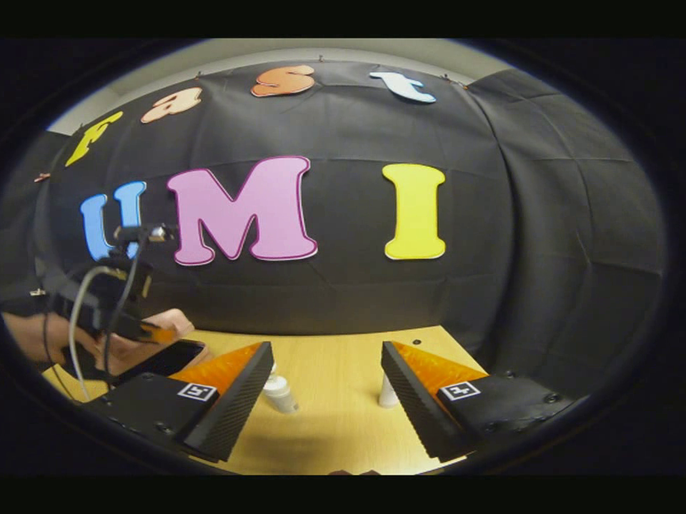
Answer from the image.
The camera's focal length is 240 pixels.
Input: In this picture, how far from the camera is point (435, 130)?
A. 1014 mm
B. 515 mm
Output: B. 515 mm
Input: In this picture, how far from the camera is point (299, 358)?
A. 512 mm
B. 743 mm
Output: A. 512 mm
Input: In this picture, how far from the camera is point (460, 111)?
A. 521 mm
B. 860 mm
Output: A. 521 mm
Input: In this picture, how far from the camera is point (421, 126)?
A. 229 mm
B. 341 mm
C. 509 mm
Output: C. 509 mm
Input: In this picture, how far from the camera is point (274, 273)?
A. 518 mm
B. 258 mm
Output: A. 518 mm
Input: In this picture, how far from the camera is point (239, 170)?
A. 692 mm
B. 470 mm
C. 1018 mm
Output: B. 470 mm
